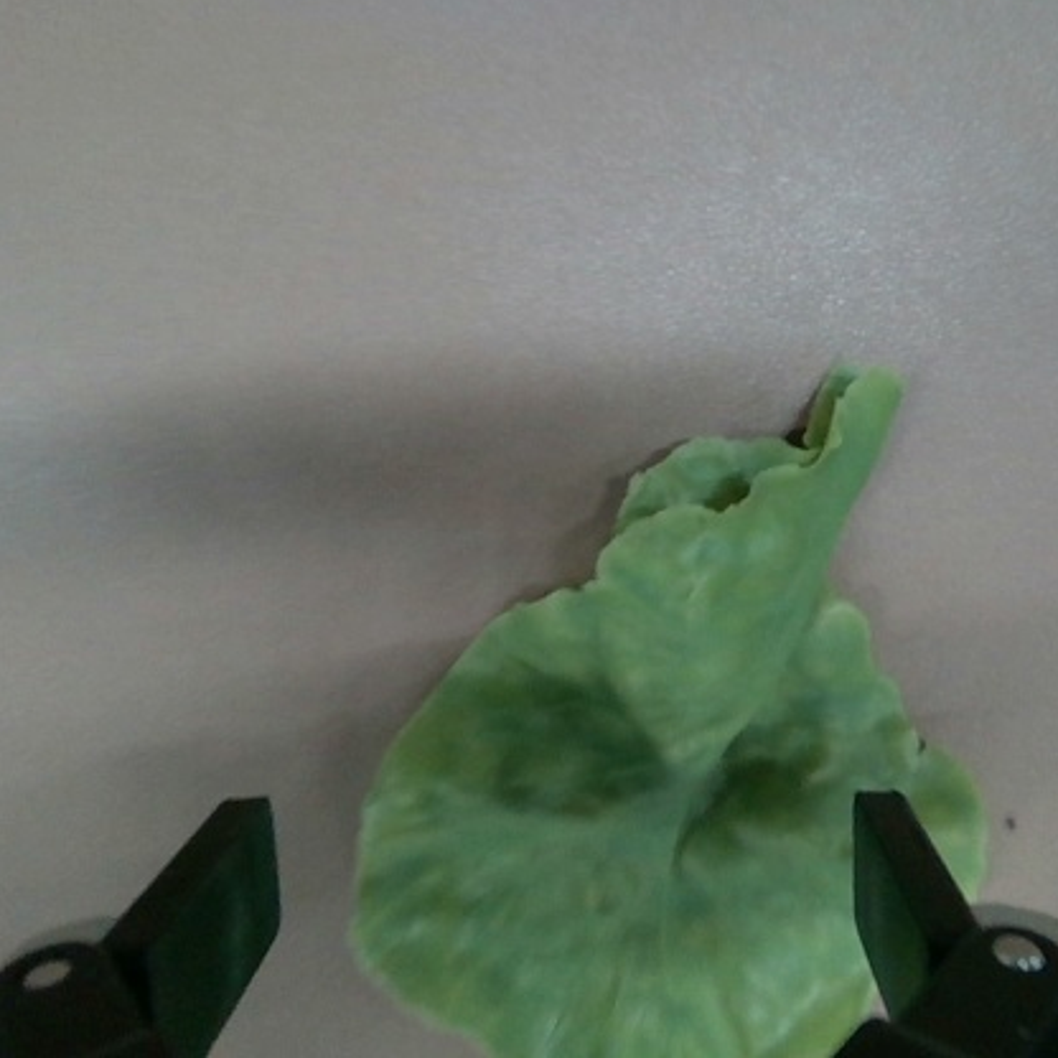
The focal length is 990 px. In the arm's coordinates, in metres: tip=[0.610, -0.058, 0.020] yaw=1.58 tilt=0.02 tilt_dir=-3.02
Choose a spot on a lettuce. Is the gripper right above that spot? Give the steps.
Lettuce: at (677, 832)
Where the gripper would land: (574, 754)
Gap right in the picture ≈ 0.020 m
Gap up in the picture ≈ -0.016 m
Picture right, in the arm's axes = (cos(yaw), sin(yaw)) = (cos(1.58), sin(1.58)) = (-0.009, 1.000)
Picture up, in the arm's axes = (-sin(yaw), cos(yaw)) = (-1.000, -0.009)
Move = gap right × picture right + gap up × picture up = 0.020 × (-0.009, 1.000) + (-0.016) × (-1.000, -0.009) = (0.016, 0.020) m
Goal = tip + move = (0.610, -0.058) + (0.016, 0.020) = (0.626, -0.038) m
Distance to move = √(0.016² + 0.020²) = 0.026 m
Lined up (within 0.02 m)? 0.026 ≥ 0.02, so no
